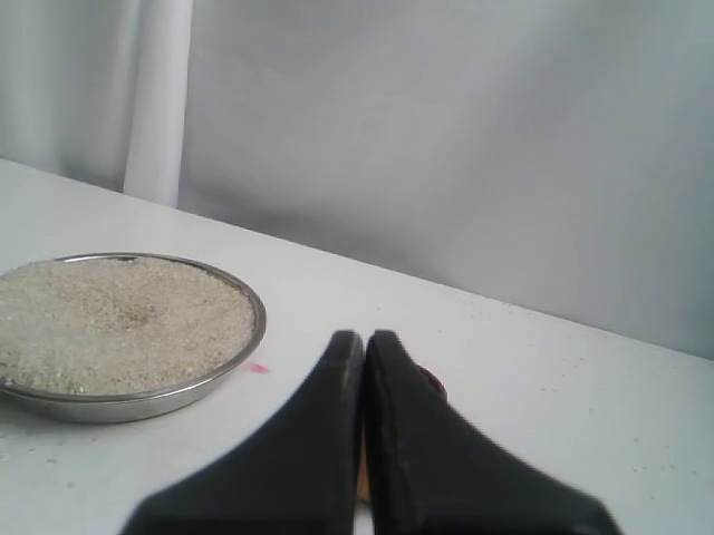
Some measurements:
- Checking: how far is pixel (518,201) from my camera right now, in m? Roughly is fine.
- 0.70 m
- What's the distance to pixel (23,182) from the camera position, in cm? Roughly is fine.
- 80 cm
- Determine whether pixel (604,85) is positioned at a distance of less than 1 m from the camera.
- Yes
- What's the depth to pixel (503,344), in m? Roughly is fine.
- 0.62 m
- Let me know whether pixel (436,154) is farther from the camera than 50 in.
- No
